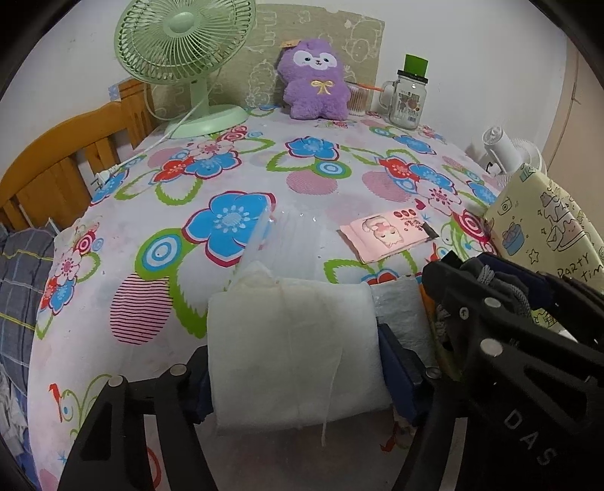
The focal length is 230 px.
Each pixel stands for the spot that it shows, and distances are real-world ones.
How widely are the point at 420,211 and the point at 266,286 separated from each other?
0.632 ft

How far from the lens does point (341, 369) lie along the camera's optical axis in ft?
0.278

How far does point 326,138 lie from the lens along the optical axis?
0.326 metres

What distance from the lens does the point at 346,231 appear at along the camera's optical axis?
0.181 m

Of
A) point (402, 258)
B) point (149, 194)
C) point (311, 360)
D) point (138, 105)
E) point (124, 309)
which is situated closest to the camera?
point (311, 360)

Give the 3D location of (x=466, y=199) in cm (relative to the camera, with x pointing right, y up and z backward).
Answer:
(22.3, 8.9, -25.4)

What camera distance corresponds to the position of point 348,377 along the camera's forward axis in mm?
84

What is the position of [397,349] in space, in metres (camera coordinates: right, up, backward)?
(0.038, -0.035, -0.085)

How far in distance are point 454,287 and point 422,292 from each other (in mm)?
45

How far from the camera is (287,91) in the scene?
361mm

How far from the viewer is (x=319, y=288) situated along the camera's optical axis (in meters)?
0.102

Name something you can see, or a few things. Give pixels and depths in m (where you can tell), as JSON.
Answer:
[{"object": "glass mug jar", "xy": [410, 100]}, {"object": "mint-green desk fan", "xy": [185, 49]}, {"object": "table", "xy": [310, 178], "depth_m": 0.240}, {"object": "purple plush toy", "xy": [315, 81], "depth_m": 0.342}, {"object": "clear plastic sleeve", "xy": [287, 242]}, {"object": "white folded cloth pouch", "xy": [293, 351], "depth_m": 0.083}]

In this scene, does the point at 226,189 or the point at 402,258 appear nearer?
the point at 402,258

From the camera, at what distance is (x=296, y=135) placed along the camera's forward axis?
328mm

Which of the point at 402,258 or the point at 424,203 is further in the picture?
the point at 424,203

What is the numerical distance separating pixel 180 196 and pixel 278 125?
0.796ft

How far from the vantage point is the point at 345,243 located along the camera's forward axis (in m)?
0.181
